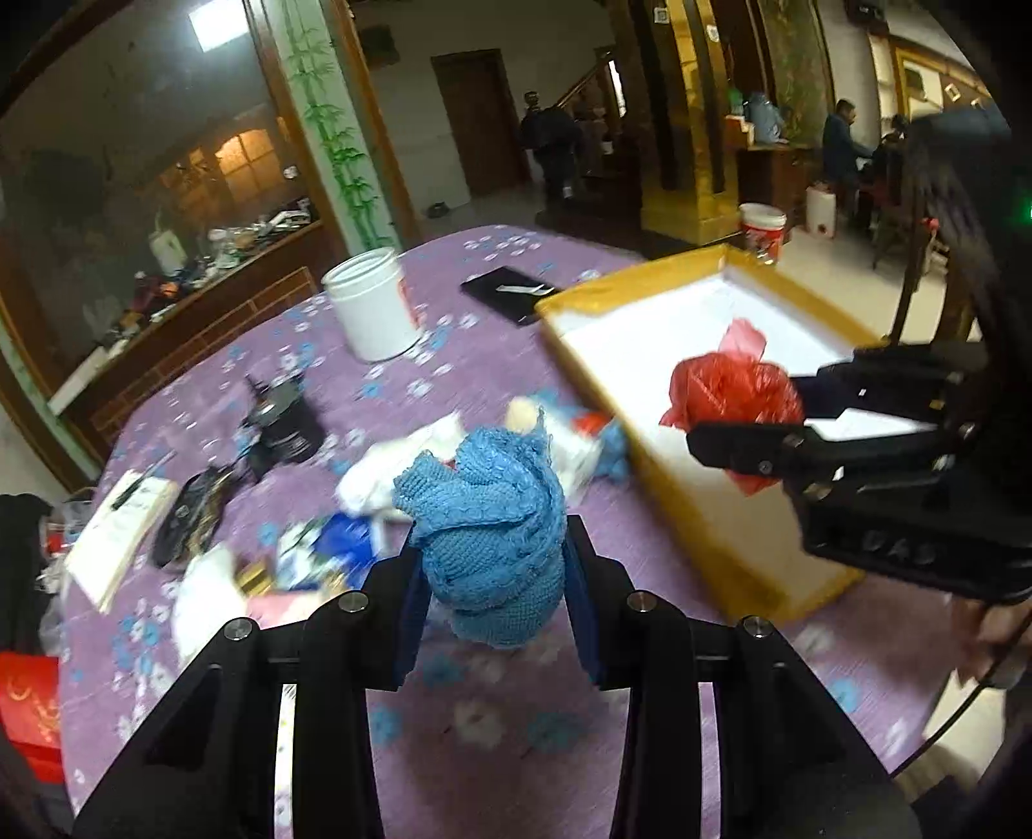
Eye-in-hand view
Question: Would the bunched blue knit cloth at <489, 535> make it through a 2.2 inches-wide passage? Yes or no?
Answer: Yes.

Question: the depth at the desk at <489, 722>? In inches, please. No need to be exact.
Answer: 6 inches.

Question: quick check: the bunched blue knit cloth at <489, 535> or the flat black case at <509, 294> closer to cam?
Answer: The bunched blue knit cloth.

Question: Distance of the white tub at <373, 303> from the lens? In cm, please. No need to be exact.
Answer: 38 centimeters.

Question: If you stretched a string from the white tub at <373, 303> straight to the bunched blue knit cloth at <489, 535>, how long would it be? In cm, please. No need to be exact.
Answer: 34 centimeters.

